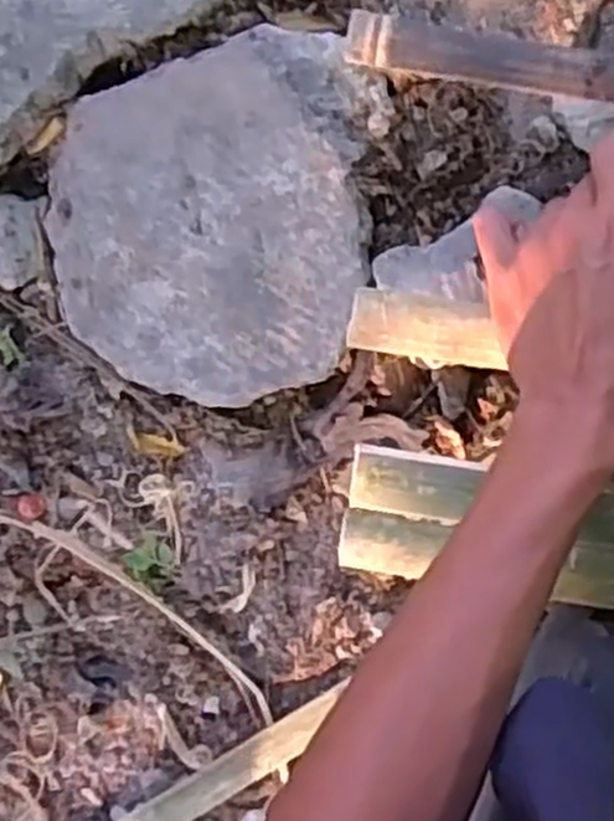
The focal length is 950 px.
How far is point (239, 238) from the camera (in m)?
0.541
